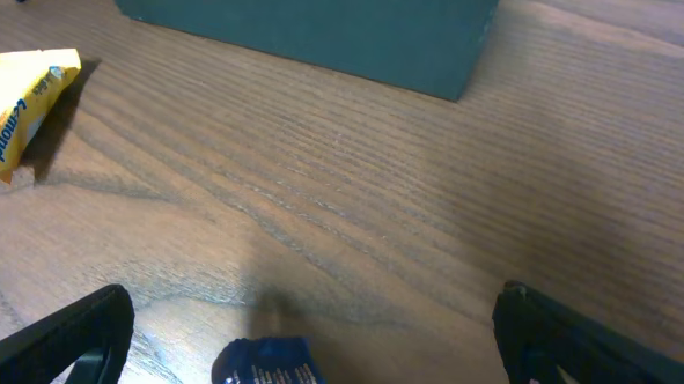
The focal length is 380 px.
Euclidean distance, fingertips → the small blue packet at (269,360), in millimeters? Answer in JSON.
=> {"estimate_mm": 37}
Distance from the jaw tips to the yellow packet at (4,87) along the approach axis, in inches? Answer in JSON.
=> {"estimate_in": 4.1}
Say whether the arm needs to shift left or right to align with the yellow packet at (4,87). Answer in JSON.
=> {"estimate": "left"}
